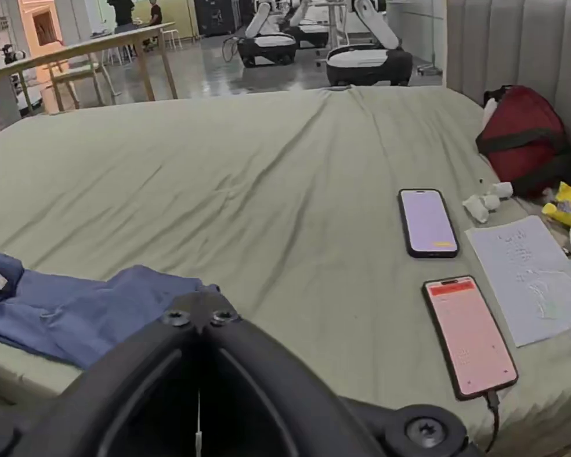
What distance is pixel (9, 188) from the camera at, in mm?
648
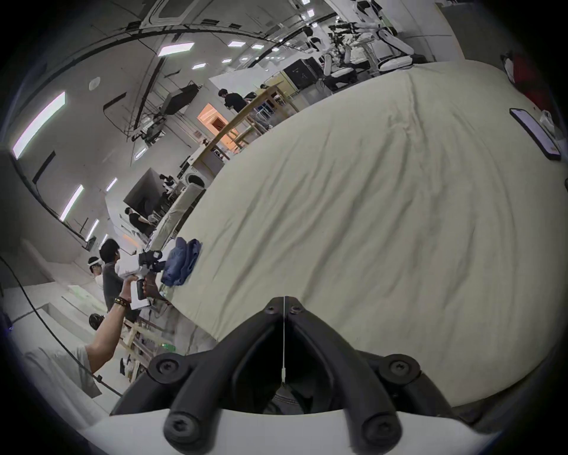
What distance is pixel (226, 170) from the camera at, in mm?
1141
